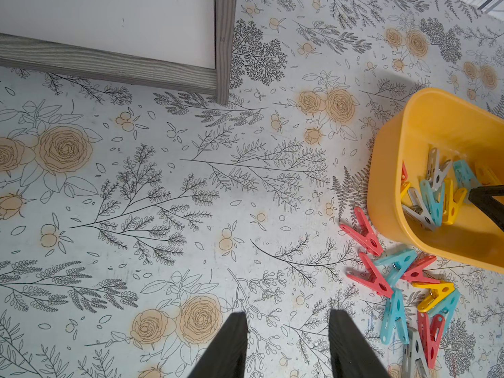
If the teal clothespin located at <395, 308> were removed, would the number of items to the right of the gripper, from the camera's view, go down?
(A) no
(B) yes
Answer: B
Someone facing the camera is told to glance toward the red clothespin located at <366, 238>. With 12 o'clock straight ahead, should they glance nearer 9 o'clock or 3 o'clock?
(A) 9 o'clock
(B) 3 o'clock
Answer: A
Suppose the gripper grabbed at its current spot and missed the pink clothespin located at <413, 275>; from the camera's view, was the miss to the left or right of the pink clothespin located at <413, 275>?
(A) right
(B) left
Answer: B
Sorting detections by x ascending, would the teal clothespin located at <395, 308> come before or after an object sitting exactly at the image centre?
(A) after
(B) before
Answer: A
